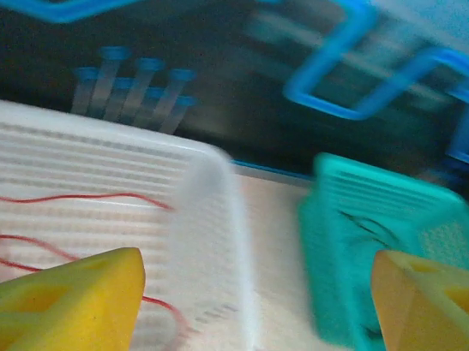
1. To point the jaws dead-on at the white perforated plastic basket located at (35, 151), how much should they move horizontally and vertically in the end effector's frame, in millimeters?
Left: 208 millimeters, then down: 74 millimeters
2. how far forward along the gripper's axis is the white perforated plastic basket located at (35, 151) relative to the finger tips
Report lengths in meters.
Approx. 0.203 meters
